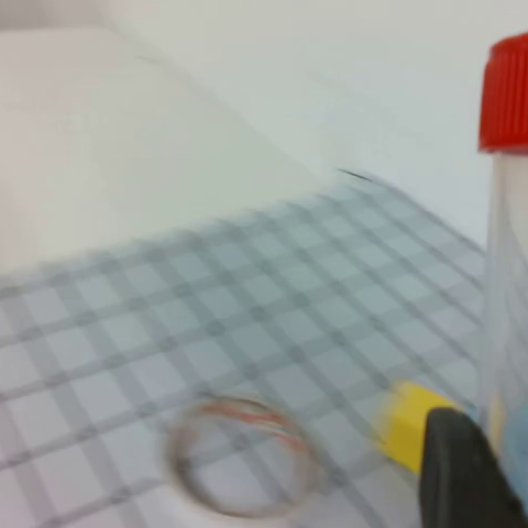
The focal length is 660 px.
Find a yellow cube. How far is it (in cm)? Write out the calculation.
Location: (405, 411)
Edges: (392, 458), (429, 391)
Apparent span = √((429 − 392)² + (458 − 391)²) = 77 px
Real span ≈ 4.7 cm
Distance from the camera = focal length × real span / apparent span = 660 × 4.7 / 77 = 40.3 cm
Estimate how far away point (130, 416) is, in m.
0.398
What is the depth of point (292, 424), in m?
0.411
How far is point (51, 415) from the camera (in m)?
0.391
